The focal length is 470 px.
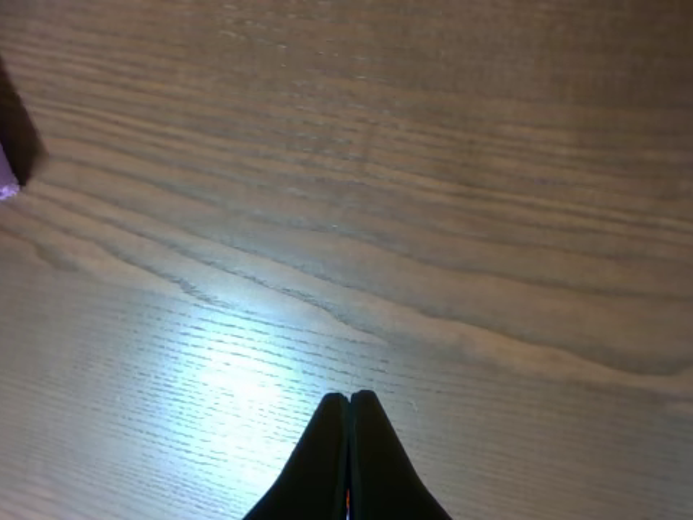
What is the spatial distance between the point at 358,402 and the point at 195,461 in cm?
22.8

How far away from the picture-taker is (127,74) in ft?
0.790

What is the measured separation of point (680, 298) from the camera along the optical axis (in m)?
0.216

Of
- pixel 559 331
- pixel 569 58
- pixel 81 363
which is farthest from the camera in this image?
pixel 81 363

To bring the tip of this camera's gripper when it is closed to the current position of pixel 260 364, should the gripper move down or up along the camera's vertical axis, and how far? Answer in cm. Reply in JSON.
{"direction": "down", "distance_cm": 2.3}

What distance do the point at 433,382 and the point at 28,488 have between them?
10.64 inches

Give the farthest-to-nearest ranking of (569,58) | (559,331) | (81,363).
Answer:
1. (81,363)
2. (559,331)
3. (569,58)

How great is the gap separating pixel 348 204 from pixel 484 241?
2.69 inches

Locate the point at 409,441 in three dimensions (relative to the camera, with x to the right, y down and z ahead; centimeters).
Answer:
(3.4, 9.7, 25.0)

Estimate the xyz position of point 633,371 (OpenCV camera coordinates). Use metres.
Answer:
(0.138, 0.054, 0.225)

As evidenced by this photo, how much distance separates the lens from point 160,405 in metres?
0.272

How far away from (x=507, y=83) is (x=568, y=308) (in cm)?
11.0

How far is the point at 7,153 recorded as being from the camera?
0.260 m

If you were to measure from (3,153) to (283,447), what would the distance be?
225mm

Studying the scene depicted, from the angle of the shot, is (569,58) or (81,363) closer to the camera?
(569,58)

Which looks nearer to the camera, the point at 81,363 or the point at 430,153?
the point at 430,153

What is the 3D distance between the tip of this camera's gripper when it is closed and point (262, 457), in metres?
0.194

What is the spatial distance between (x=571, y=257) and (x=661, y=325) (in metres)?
0.053

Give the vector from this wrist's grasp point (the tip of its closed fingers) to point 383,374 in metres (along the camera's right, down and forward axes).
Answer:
(0.020, 0.026, 0.151)

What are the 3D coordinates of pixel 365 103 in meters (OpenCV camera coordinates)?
(0.009, -0.075, 0.224)

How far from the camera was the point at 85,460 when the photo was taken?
28.7 cm

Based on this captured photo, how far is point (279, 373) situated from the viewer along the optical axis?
0.838 feet

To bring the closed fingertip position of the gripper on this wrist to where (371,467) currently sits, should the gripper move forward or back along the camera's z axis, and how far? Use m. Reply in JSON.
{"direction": "back", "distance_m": 0.031}

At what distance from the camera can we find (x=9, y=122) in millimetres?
257

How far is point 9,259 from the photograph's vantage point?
0.891 ft

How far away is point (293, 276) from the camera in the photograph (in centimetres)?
24.5
